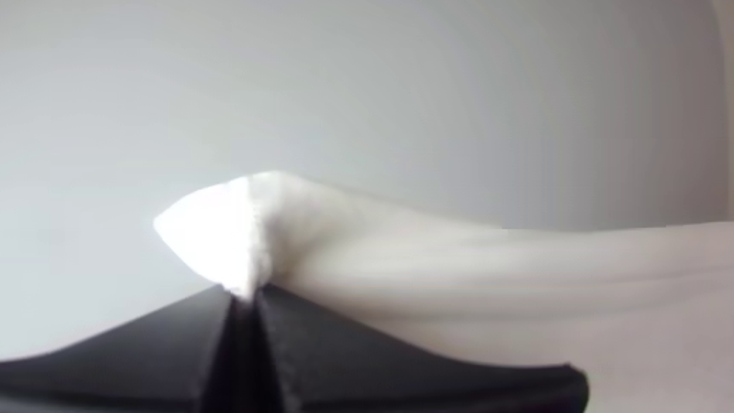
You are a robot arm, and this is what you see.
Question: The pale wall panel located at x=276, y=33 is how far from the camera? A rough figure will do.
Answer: 29 in.

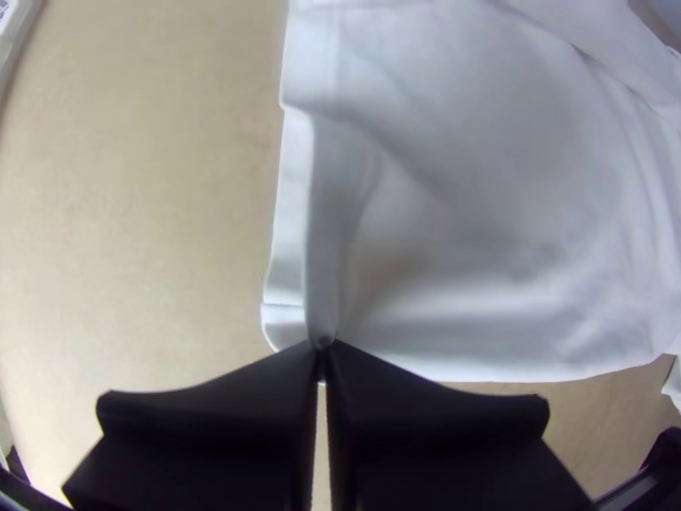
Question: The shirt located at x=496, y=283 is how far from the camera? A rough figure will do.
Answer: 6 in.

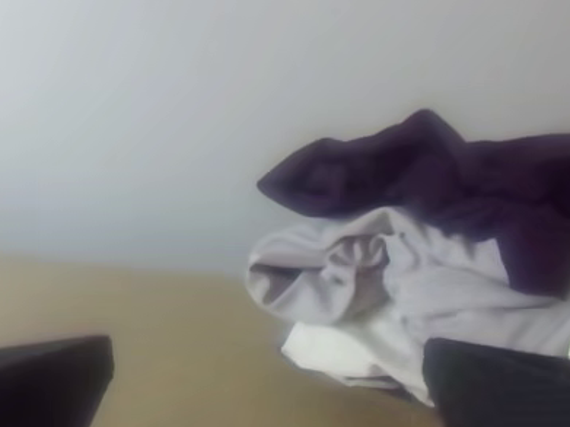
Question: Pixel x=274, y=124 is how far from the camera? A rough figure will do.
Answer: 26 in.

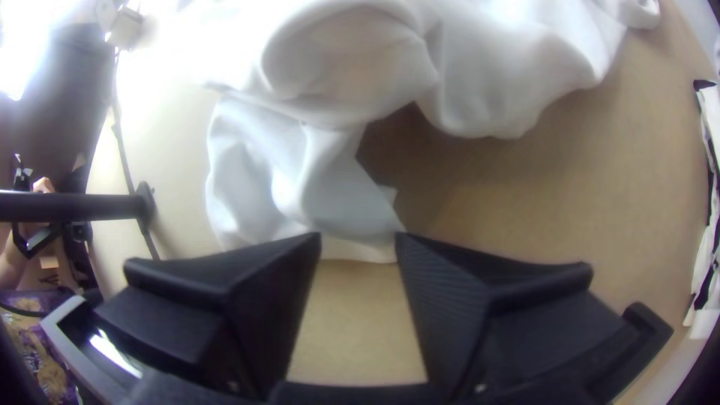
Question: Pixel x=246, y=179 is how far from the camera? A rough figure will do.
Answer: 5 in.

